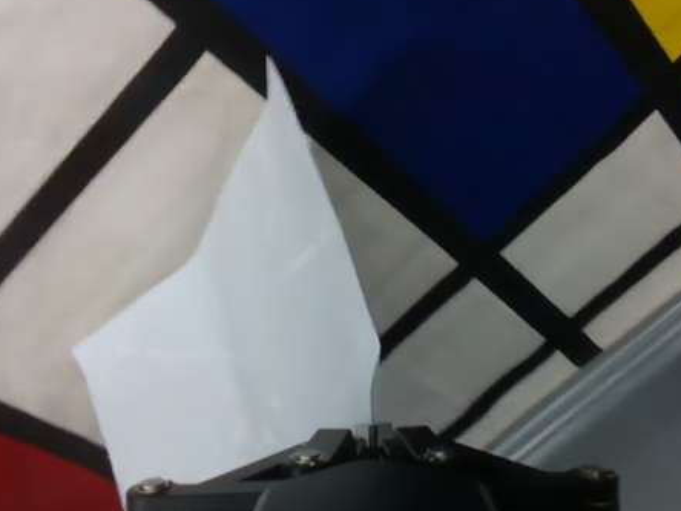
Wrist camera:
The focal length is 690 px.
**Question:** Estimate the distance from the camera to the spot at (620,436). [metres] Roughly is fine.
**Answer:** 0.70

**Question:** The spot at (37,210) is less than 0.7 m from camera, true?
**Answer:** Yes

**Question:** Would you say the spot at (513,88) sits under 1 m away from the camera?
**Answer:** Yes

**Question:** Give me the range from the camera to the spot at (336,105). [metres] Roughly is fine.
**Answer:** 0.44

